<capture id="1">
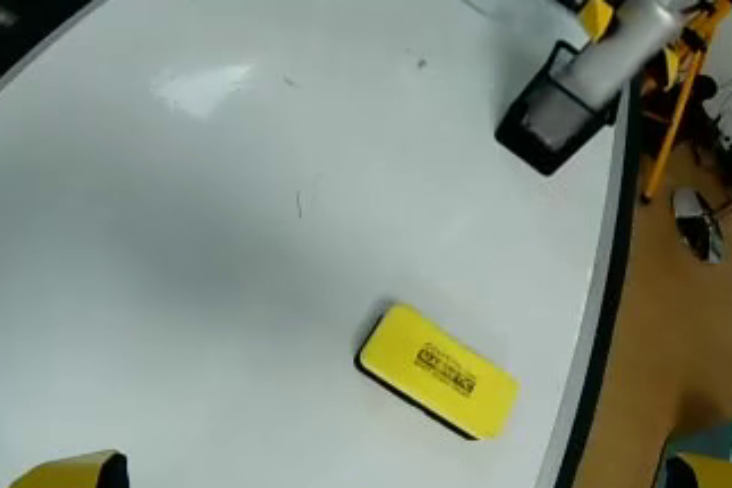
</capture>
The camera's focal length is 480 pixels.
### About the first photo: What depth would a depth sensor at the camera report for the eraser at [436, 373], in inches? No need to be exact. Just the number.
12

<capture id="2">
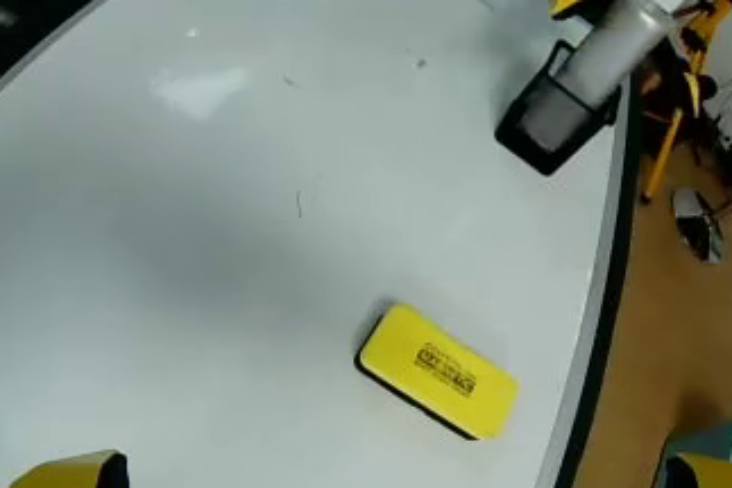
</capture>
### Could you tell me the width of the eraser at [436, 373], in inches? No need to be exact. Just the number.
2

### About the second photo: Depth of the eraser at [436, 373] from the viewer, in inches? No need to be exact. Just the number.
12

